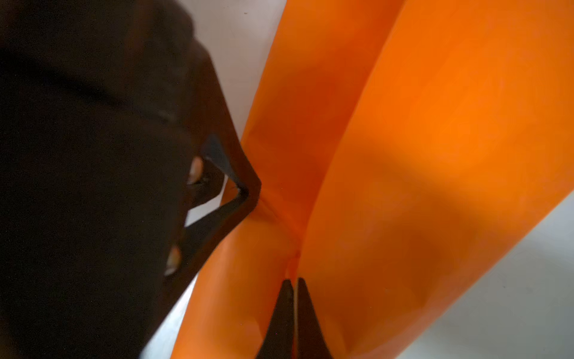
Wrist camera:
### How far away does point (269, 287) sit from the point where this was shot?
About 12.2 cm

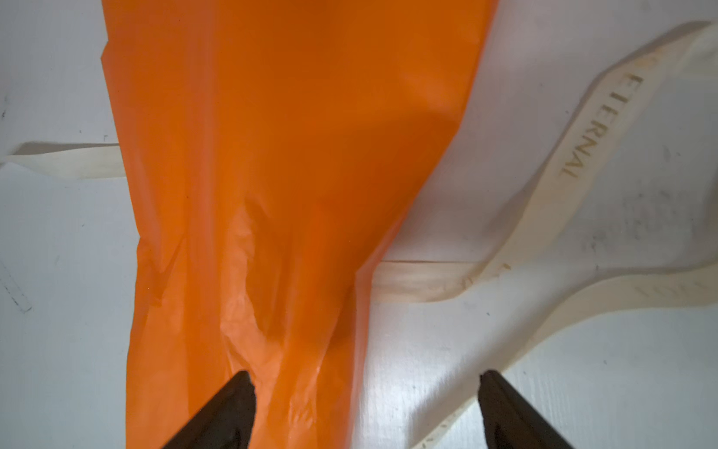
### How far away does point (700, 183) sit from the point where this was shot?
About 14.9 cm

